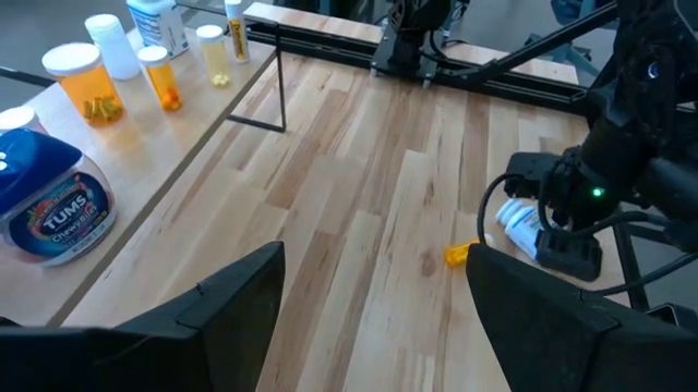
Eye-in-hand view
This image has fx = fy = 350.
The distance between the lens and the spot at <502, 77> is 27.2in.
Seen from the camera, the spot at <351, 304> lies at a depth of 16.2in.
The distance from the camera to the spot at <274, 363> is 14.4in.
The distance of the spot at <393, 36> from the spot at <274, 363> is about 25.8in.
